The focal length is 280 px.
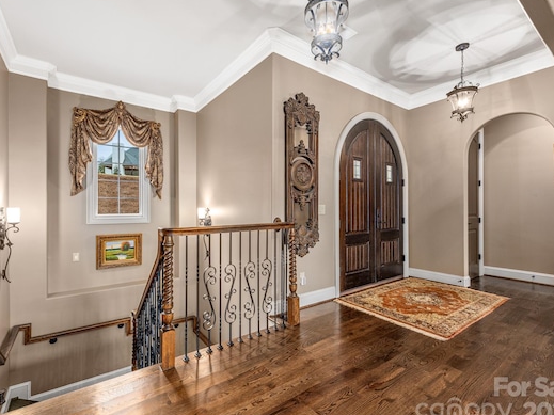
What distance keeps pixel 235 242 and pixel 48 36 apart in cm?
325

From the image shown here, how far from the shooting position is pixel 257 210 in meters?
3.43

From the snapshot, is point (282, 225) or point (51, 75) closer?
point (282, 225)

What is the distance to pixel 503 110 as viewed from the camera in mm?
4123

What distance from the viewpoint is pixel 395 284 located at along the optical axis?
14.5 ft

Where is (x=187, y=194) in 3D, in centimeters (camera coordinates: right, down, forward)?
(-162, -23, 503)

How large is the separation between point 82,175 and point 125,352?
9.45 ft

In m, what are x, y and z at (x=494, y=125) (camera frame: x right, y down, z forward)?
(3.70, -1.40, 5.10)

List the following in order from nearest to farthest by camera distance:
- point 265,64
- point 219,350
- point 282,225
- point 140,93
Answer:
1. point 219,350
2. point 282,225
3. point 265,64
4. point 140,93

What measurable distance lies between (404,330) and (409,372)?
77cm

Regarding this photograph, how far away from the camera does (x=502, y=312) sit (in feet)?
11.0

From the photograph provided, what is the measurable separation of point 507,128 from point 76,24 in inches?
249

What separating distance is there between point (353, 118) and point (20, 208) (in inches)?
182

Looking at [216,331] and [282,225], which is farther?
[216,331]

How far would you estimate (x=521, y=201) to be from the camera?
15.9ft

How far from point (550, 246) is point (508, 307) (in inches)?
74.3

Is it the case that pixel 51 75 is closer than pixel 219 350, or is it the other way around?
pixel 219 350

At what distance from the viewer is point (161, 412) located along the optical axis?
5.23 feet

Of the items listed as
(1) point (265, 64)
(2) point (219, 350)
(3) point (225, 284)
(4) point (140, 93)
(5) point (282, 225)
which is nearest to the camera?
(2) point (219, 350)

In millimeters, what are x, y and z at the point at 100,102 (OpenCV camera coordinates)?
(-2835, -1675, 4453)

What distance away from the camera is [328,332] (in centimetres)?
271

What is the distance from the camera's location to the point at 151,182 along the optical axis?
487 cm

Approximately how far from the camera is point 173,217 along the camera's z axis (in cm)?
513
